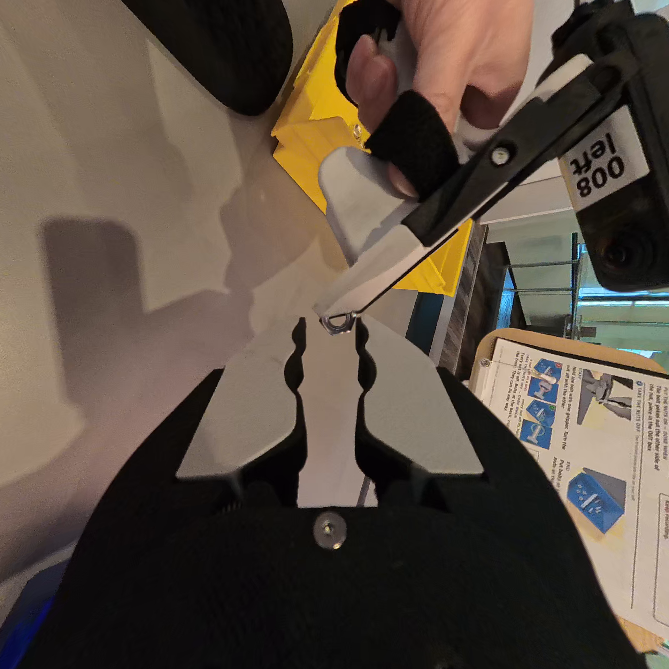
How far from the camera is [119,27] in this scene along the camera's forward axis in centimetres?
19.2

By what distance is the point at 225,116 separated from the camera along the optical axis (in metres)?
0.250

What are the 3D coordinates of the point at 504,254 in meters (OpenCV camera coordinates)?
(2.417, -1.135, 3.985)

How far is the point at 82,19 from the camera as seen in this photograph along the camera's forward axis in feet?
0.587

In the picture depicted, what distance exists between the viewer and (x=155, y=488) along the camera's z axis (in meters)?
0.060

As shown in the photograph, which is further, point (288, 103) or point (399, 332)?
point (399, 332)

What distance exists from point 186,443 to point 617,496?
49.2cm

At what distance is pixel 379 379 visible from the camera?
9.1 centimetres

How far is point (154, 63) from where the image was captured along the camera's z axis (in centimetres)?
20.8

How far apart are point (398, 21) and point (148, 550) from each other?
0.201 m

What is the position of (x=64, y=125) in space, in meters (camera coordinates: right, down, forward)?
(-0.170, -0.132, 0.177)

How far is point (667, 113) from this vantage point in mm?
110

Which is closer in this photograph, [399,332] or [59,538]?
[59,538]

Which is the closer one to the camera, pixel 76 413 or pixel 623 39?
pixel 623 39

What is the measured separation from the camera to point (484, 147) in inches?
3.81

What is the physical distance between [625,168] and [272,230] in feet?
0.853

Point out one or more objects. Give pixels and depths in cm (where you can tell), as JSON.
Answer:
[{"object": "stand", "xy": [579, 452], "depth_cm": 36.4}, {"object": "yellow bin", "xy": [315, 137], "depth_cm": 23.8}, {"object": "bolt", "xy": [357, 129]}]

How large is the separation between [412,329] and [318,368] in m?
0.254
